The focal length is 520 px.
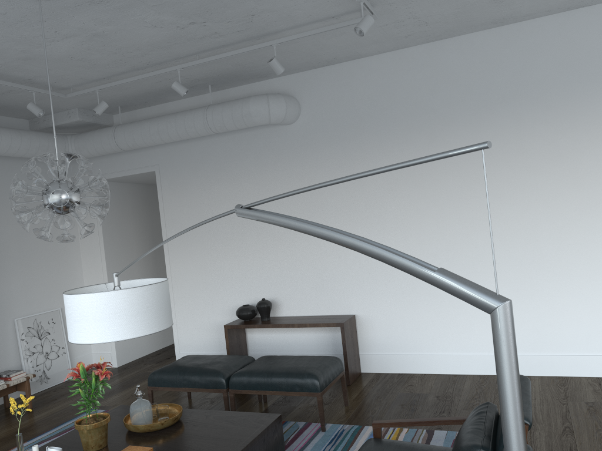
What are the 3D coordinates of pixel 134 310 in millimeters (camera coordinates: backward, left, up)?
(-2081, 665, -341)

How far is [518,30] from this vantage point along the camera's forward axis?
4.71 meters

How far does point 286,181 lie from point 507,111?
231 cm

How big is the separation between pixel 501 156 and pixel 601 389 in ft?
7.06

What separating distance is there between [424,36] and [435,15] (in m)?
0.49

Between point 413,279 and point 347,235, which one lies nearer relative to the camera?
point 347,235

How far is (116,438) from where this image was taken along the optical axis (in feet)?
10.8

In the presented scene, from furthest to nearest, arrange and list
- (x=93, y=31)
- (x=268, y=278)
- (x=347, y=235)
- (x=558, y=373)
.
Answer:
1. (x=268, y=278)
2. (x=558, y=373)
3. (x=93, y=31)
4. (x=347, y=235)

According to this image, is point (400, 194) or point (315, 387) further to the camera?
point (400, 194)

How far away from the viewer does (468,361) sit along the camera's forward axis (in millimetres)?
5021

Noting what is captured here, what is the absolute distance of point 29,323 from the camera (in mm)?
6067

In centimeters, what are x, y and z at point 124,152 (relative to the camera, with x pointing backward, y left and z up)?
(-653, 221, 92)

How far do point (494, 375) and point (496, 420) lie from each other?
2.36 meters

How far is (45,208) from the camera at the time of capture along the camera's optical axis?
115 inches

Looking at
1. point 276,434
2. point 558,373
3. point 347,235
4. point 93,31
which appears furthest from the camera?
point 558,373

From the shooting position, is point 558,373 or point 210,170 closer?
point 558,373

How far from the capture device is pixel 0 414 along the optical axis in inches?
211

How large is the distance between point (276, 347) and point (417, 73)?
3276 millimetres

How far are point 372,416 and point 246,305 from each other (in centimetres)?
199

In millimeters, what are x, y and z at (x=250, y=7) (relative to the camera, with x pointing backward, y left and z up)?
(-3758, 362, 1574)

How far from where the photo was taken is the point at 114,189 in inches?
277

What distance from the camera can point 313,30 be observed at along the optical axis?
4203 millimetres

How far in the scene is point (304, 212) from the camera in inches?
221
